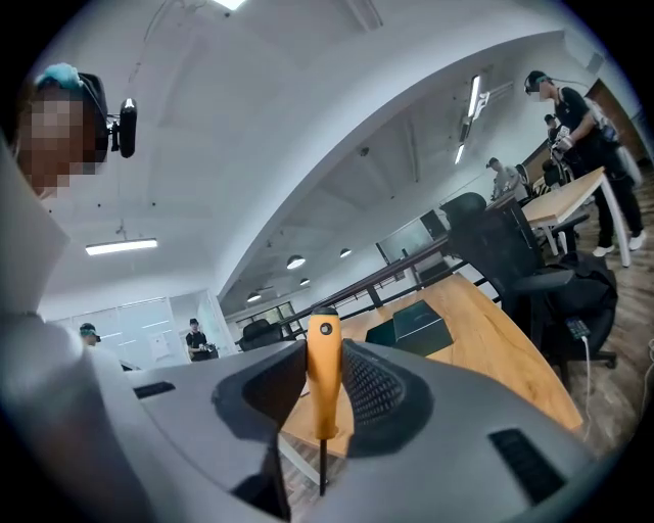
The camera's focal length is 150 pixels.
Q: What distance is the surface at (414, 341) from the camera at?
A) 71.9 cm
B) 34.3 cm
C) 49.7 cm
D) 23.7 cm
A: B
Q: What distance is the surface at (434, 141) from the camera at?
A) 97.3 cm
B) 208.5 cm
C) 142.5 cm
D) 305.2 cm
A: D
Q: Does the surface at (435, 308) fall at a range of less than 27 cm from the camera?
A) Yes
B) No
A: B
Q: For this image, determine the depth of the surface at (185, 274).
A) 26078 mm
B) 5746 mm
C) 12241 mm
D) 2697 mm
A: D
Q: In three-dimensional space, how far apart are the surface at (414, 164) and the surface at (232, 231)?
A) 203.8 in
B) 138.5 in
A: A
